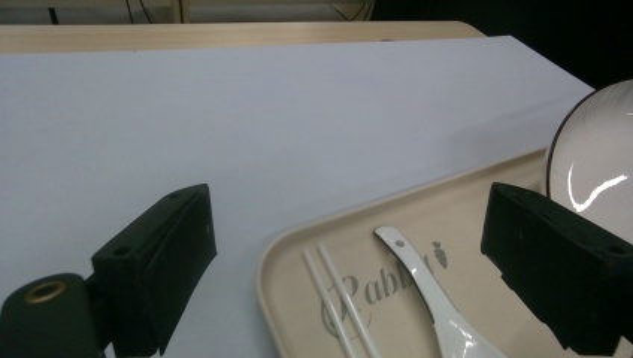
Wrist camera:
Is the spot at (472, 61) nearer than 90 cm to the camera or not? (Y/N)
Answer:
Y.
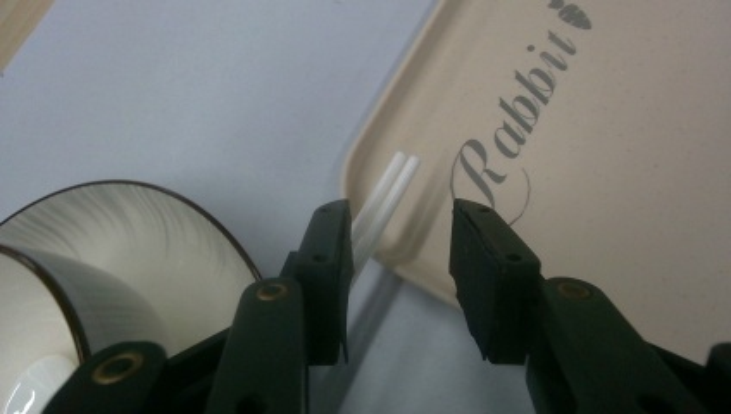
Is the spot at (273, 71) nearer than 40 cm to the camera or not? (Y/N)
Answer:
Y.
